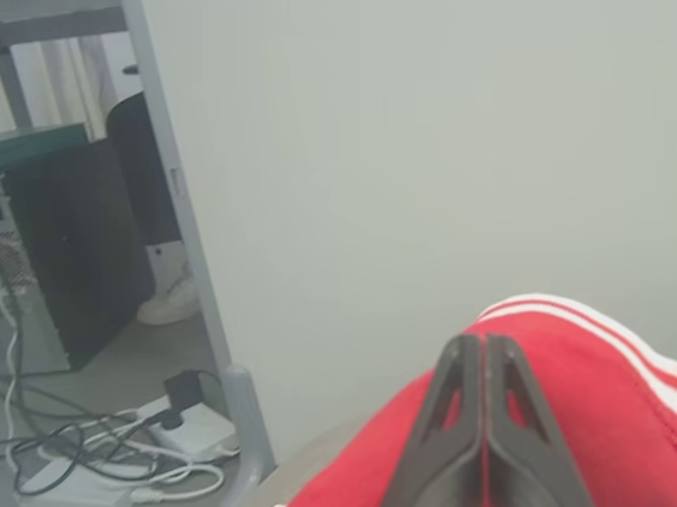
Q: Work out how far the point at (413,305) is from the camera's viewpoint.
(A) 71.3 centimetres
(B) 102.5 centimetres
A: A
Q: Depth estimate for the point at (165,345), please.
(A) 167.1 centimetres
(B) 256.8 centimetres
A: A
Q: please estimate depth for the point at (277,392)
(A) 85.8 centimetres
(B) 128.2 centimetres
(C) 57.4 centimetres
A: A
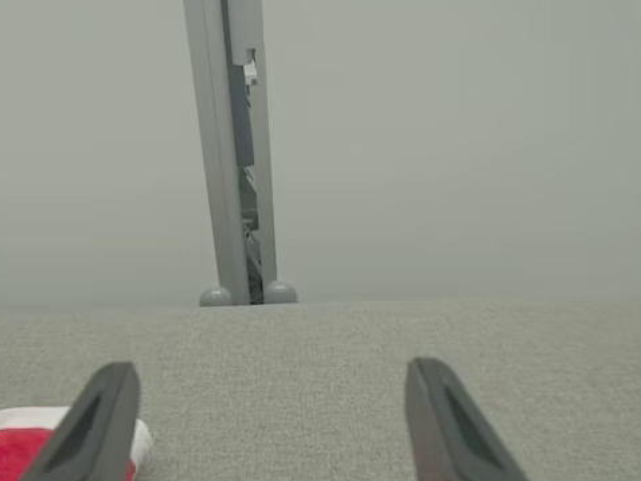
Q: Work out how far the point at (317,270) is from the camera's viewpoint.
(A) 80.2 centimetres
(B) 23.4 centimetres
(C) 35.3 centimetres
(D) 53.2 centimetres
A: A
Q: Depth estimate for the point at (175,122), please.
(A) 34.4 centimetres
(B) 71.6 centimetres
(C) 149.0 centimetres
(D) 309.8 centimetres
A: B
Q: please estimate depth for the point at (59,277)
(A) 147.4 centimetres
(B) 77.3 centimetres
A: B
